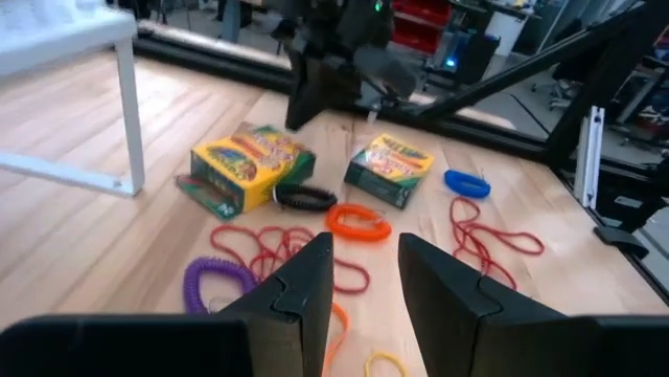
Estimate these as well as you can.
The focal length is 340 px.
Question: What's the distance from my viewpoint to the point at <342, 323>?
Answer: approximately 230 millimetres

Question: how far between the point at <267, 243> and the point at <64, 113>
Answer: approximately 266 millimetres

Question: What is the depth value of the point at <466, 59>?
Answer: approximately 3257 millimetres

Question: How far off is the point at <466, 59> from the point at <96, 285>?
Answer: approximately 3611 millimetres

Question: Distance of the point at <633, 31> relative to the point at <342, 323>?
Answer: approximately 521 millimetres

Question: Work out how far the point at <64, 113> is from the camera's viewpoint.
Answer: approximately 345 millimetres

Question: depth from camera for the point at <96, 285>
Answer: approximately 210 millimetres

